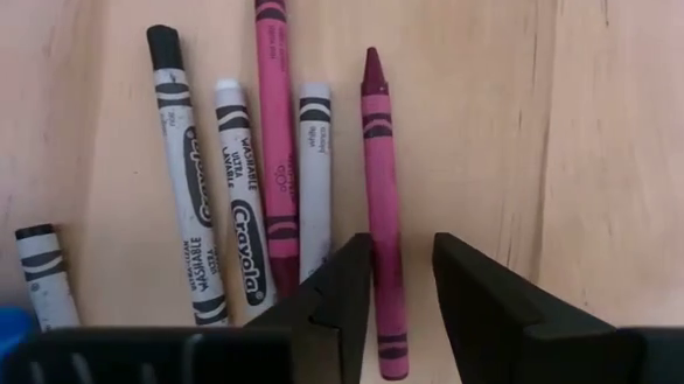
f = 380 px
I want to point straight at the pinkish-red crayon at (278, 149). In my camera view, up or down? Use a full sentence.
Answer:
Pointing the TCP at the pinkish-red crayon at (278, 149) means moving it in the image up.
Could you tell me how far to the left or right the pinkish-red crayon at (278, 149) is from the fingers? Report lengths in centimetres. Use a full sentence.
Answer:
Compared with the fingertips, the pinkish-red crayon at (278, 149) sits off to the side by 3.6 centimetres to the left.
